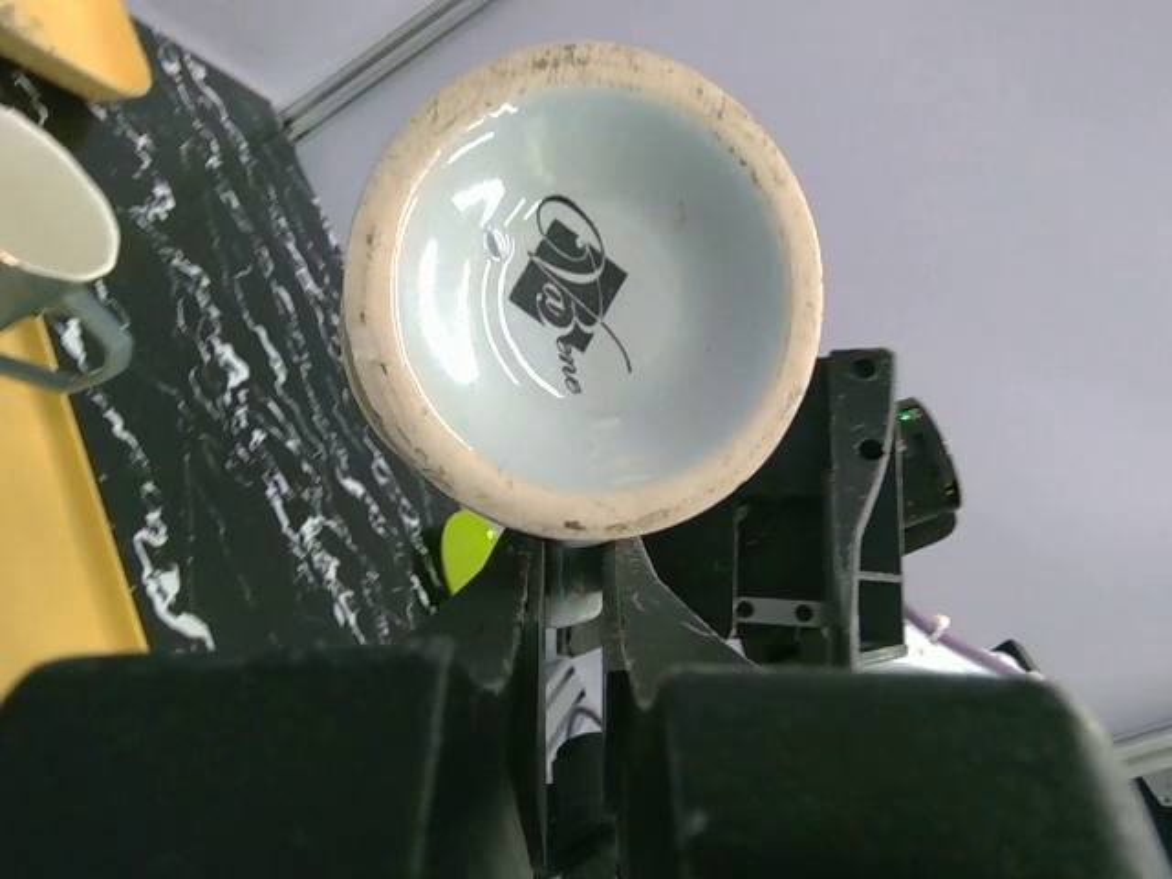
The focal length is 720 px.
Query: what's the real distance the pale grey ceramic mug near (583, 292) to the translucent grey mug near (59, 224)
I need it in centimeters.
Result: 30.5 cm
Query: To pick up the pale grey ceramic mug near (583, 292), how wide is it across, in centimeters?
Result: 6.3 cm
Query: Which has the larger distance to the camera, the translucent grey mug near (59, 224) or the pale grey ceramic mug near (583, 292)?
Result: the translucent grey mug
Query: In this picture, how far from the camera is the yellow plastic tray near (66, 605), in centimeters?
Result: 33.9 cm
